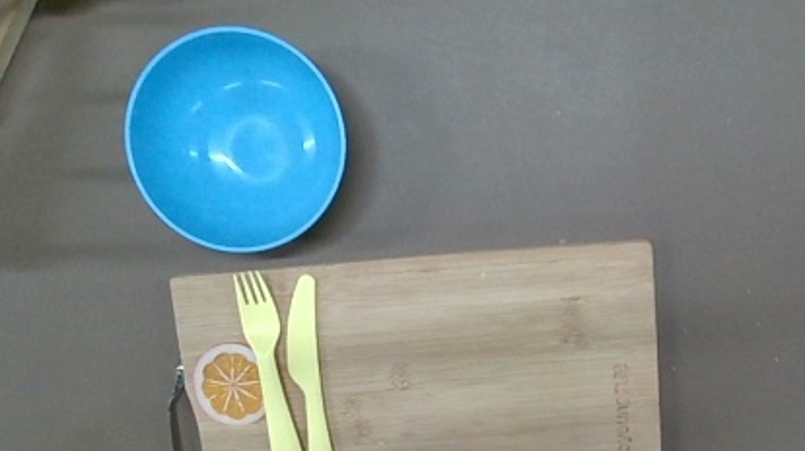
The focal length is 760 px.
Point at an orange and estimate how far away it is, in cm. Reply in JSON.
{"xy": [226, 372], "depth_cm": 52.0}
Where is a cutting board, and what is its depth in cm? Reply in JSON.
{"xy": [490, 376], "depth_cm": 52.5}
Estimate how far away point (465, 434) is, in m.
0.532
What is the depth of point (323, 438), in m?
0.529
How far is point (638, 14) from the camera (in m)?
0.501
